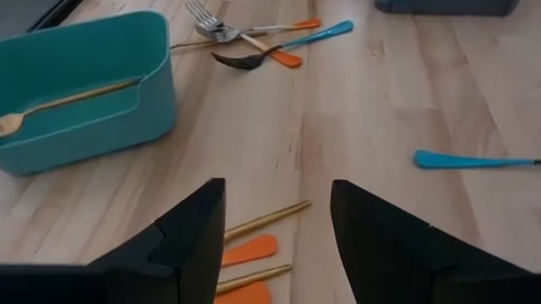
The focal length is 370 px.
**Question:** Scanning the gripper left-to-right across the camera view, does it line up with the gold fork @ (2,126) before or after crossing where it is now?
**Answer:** before

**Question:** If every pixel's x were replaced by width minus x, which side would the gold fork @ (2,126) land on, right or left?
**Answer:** right

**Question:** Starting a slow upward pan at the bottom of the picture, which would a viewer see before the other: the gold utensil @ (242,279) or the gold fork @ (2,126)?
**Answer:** the gold utensil

